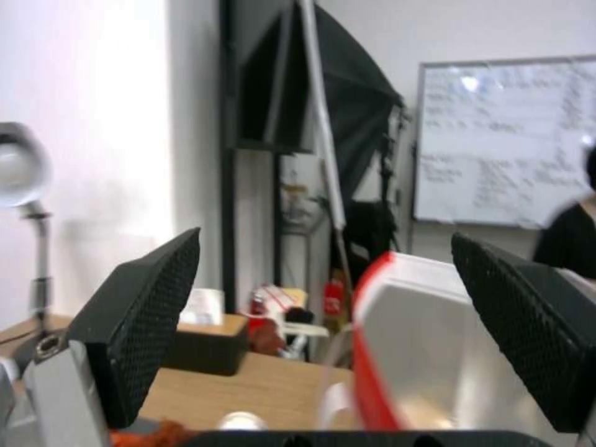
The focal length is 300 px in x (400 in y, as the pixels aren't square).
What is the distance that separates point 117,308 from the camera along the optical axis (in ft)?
0.253

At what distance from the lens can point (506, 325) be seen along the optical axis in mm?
91
